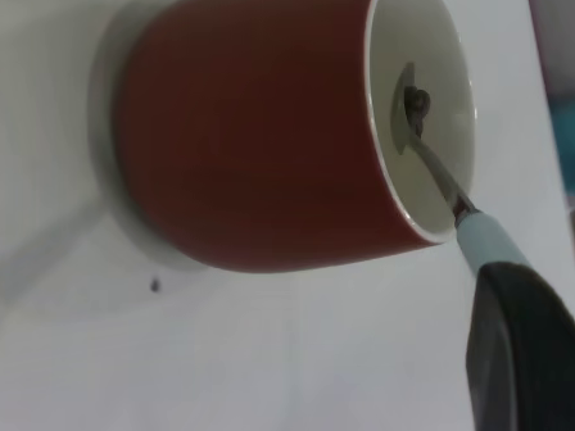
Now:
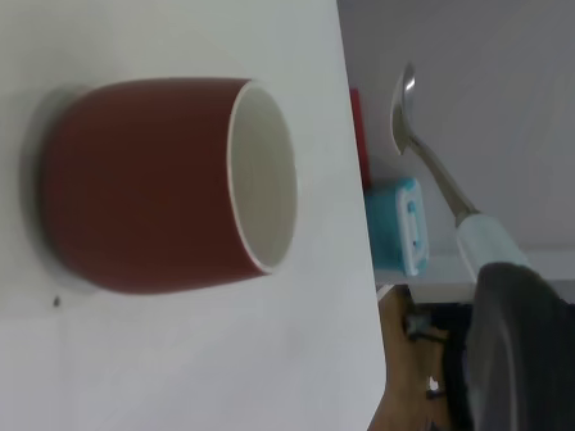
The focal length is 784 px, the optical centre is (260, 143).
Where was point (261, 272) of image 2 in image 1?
[424, 242]
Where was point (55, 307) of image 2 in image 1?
[154, 292]
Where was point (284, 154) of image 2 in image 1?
[451, 67]
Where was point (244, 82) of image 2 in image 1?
out of view
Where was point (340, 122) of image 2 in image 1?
[517, 27]
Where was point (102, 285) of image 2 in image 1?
[210, 260]
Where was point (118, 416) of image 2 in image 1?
[252, 418]
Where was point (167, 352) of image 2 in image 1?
[312, 329]
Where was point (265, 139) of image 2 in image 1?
[422, 47]
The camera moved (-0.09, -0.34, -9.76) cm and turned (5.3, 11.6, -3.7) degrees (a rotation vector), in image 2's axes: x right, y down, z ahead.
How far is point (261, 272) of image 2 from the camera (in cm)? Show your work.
Match in image 1: (424, 242)
Lens distortion: small
With the camera's turn undone = (424, 242) rotated by (-5.3, -11.6, 3.7) degrees = (255, 319)
Parallax in y = 319 - 272 = 47 px
Pixels from centre = 319 - 143 = 176 px
Depth = (focal length * move down - pixels from centre * move ahead) / parallax = (784 * (-0.34) - 176 * (-9.76)) / 47 = (-266.56 - (-1717.76)) / 47 = 1451.2 / 47 = 30.9 cm
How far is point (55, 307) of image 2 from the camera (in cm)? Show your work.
Match in image 1: (154, 292)
Lens distortion: small
With the camera's turn undone = (154, 292) rotated by (-5.3, -11.6, 3.7) degrees = (-32, 366)
Parallax in x = -32 - 55 = -87 px
Pixels from centre = -32 - 260 = -292 px
Depth = (focal length * move right - pixels from centre * move ahead) / parallax = (784 * (-0.09) - (-292) * (-9.76)) / (-87) = (-70.56 - 2849.92) / (-87) = -2920.48 / (-87) = 33.6 cm
